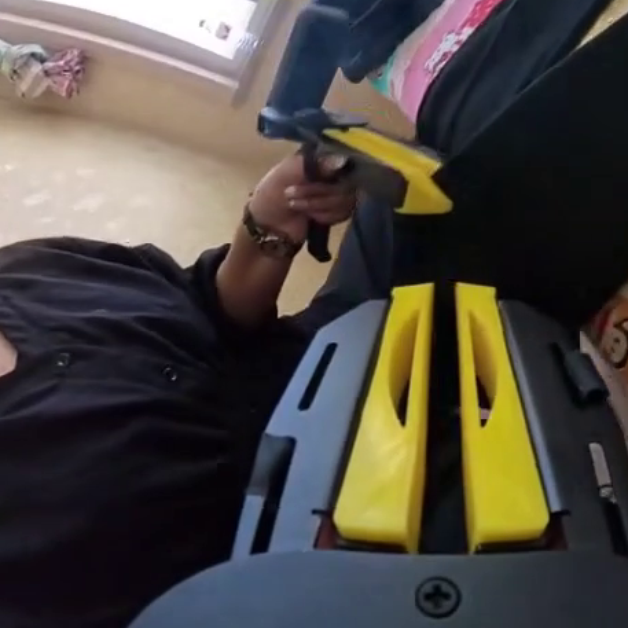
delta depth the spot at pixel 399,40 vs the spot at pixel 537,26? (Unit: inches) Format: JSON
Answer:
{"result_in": 15.2}
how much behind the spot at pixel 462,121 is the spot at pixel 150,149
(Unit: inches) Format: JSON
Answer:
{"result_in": 44.3}
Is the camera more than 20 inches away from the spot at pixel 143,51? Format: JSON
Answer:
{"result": true}
